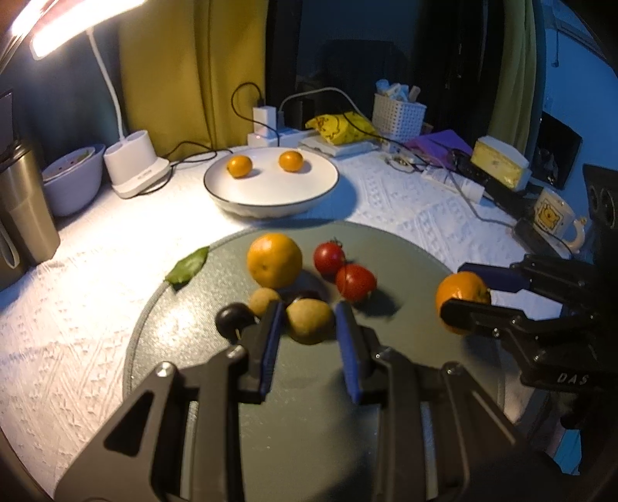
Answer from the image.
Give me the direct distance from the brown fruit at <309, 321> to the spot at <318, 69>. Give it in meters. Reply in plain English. The distance from the brown fruit at <309, 321> to the spot at <318, 69> is 0.641 meters.
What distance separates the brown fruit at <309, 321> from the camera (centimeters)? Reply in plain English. Looking through the camera, the brown fruit at <309, 321> is about 11.3 centimeters away.
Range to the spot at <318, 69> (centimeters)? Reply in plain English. The spot at <318, 69> is at a depth of 49.5 centimeters.
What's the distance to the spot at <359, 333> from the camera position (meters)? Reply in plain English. From the viewpoint of this photo, the spot at <359, 333> is 0.093 meters away.
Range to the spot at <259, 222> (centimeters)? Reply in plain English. From the viewpoint of this photo, the spot at <259, 222> is 25.9 centimeters away.
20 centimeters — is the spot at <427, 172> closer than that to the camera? No
